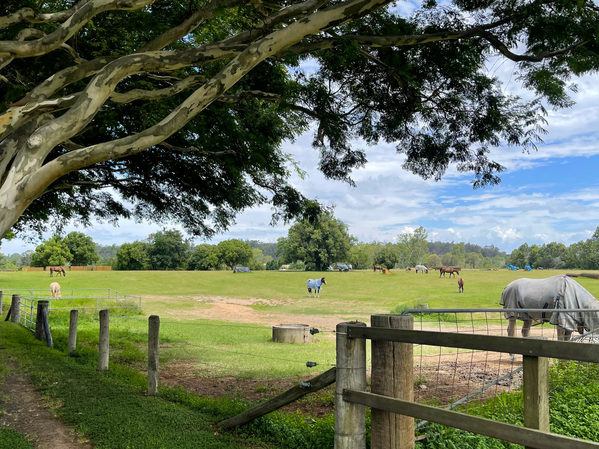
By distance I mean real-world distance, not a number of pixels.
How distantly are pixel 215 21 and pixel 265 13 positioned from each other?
3.05 m

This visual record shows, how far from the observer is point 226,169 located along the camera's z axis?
11073mm

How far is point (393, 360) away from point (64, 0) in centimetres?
972

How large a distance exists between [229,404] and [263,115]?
22.7 feet

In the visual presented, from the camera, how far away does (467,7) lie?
26.6 ft

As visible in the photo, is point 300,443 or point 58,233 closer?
point 300,443

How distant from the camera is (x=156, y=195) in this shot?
1254 centimetres

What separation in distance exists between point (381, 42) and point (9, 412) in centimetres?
738

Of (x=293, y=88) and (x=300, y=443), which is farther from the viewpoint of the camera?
(x=293, y=88)

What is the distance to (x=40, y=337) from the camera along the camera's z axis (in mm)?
13157

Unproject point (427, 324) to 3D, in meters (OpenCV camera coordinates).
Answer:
(6.06, 4.75, 22.36)

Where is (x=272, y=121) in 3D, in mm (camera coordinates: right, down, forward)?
(-626, -2419, 11232)

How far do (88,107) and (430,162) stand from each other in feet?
22.7

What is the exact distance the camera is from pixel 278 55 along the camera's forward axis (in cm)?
712

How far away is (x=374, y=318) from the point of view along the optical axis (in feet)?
14.3

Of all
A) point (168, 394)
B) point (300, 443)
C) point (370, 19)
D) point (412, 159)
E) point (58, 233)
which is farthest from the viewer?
point (58, 233)

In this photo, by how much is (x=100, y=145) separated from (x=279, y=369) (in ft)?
22.9

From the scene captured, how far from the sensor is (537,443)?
3.04m

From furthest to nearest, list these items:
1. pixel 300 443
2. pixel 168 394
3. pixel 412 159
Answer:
pixel 412 159 → pixel 168 394 → pixel 300 443

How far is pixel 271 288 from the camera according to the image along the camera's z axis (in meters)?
54.2

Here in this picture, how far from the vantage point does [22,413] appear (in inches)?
252

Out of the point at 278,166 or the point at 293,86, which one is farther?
the point at 278,166

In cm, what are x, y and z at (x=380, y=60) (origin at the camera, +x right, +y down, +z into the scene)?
(147, -296, 859)
